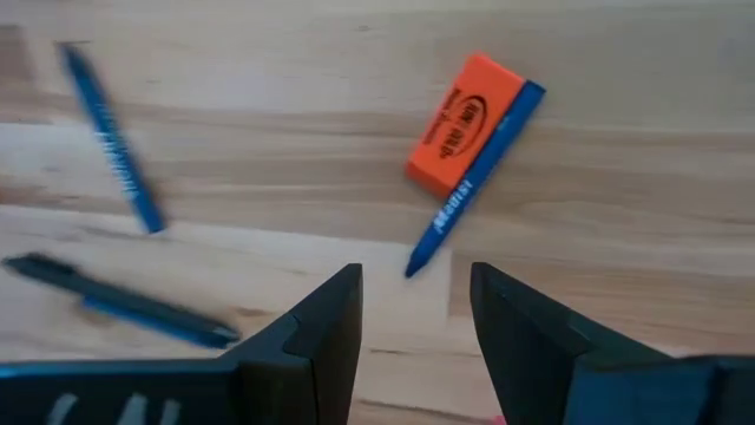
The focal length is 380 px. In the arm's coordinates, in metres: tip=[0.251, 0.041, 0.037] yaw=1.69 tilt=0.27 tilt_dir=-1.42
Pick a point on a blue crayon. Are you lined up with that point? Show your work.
Blue crayon: at (474, 177)
Going straight down, the gripper lands at: (442, 224)
Gap right in the picture ~ 0.010 m
Gap up in the picture ~ 0.019 m
Picture right, in the arm's axes = (cos(yaw), sin(yaw)) = (cos(1.69), sin(1.69)) = (-0.119, 0.993)
Picture up, in the arm's axes = (-sin(yaw), cos(yaw)) = (-0.993, -0.119)
Move = gap right * picture right + gap up * picture up = 0.010 * (-0.119, 0.993) + 0.019 * (-0.993, -0.119) = (-0.020, 0.008) m
Target = tip + move = (0.251, 0.041) + (-0.020, 0.008) = (0.231, 0.049) m
Length of the move = sqrt((-0.020)**2 + 0.008**2) = 0.022 m
Lined up (within 0.02 m)? 0.022 >= 0.02, so no
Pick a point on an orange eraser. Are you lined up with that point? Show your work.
Orange eraser: at (464, 122)
Going straight down, the gripper lands at: (442, 224)
Gap right in the picture ~ 0.006 m
Gap up in the picture ~ 0.039 m
Picture right, in the arm's axes = (cos(yaw), sin(yaw)) = (cos(1.69), sin(1.69)) = (-0.119, 0.993)
Picture up, in the arm's axes = (-sin(yaw), cos(yaw)) = (-0.993, -0.119)
Move = gap right * picture right + gap up * picture up = 0.006 * (-0.119, 0.993) + 0.039 * (-0.993, -0.119) = (-0.039, 0.001) m
Target = tip + move = (0.251, 0.041) + (-0.039, 0.001) = (0.212, 0.042) m
Length of the move = sqrt((-0.039)**2 + 0.001**2) = 0.039 m
Lined up (within 0.02 m)? 0.039 >= 0.02, so no
